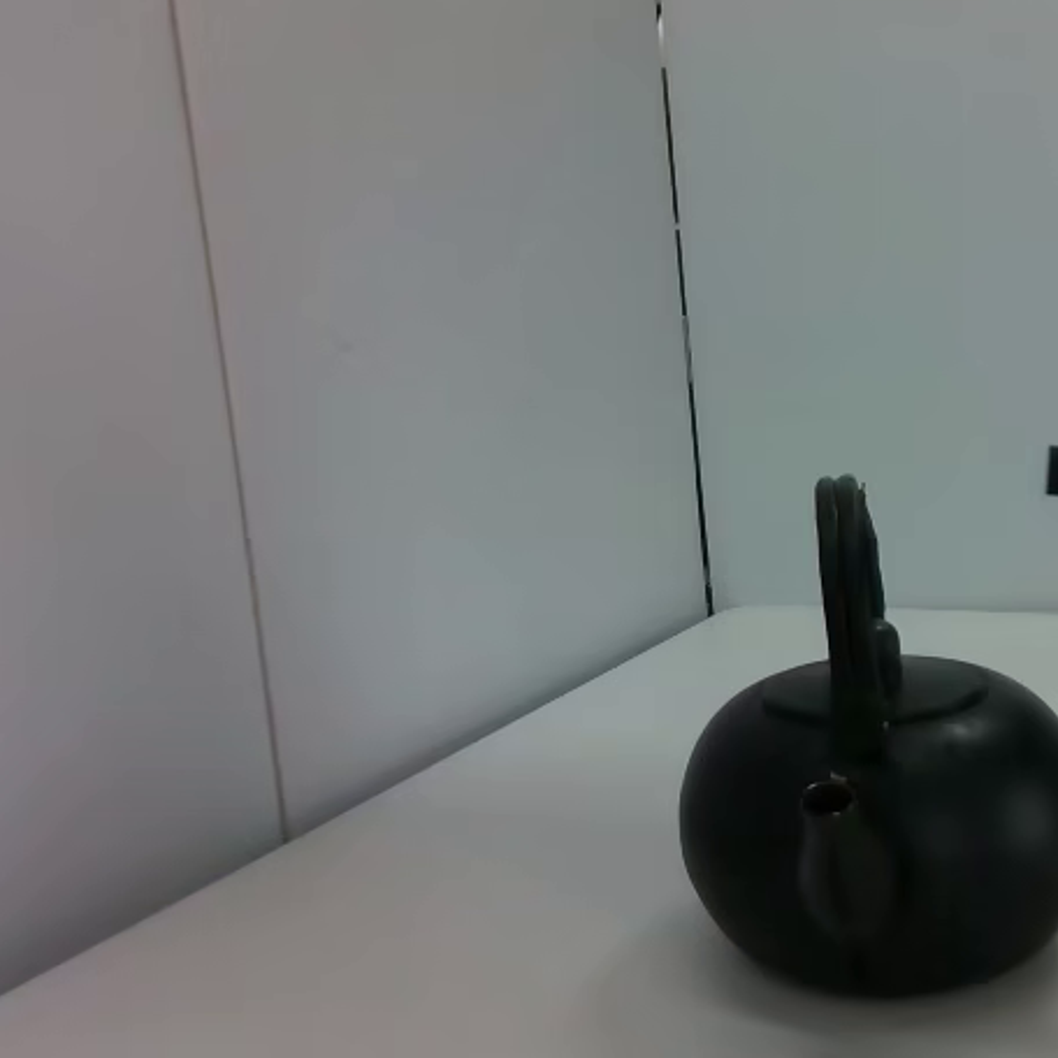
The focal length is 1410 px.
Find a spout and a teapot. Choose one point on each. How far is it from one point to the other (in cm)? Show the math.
Spout: pixel (848, 885), depth ≈ 38.4 cm
Teapot: pixel (889, 803), depth ≈ 39.1 cm
Offset across the image ≈ 2.4 cm
Depth offset = 39.1 − 38.4 = 0.7 cm
Distance = √(offset across the image² + depth offset²) = √(2.4² + 0.7²) = 2.5 cm
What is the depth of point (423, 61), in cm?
72.3
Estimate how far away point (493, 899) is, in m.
0.543
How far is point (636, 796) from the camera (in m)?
0.639
